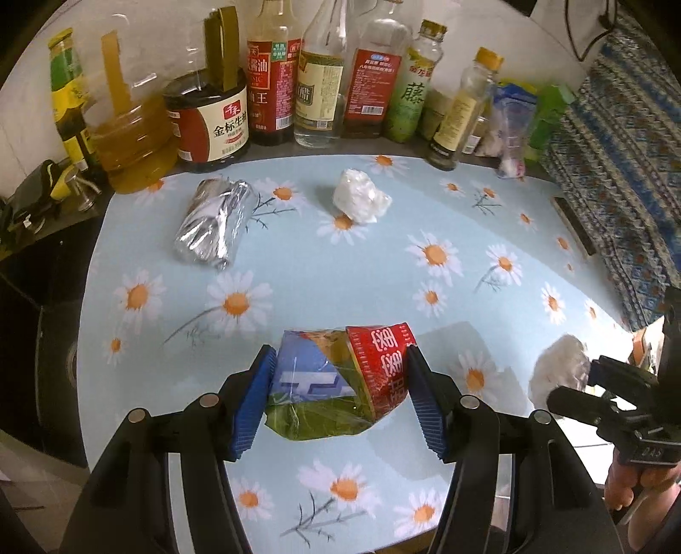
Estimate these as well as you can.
### distance from the foil packet at pixel (215, 224) to the white wad at pixel (359, 196)? (in cm) Roughly is fine. Don't use digits.
thirteen centimetres

### From the camera, how far is the white wad at pixel (359, 196)? (in cm) Roughly is fine. Don't use digits.
twenty-four centimetres

### I want to know how far the foil packet at pixel (215, 224) is from the camera. (in cm) Roughly is fine. Don't use digits.
nineteen centimetres

### So which is further, the surface at (194, 448) or the crumpled red-and-green wrapper at pixel (341, 384)?
the crumpled red-and-green wrapper at pixel (341, 384)

### What distance is the surface at (232, 207) from the camera at? (in cm) Roughly is fine. Don't use digits.
nineteen centimetres

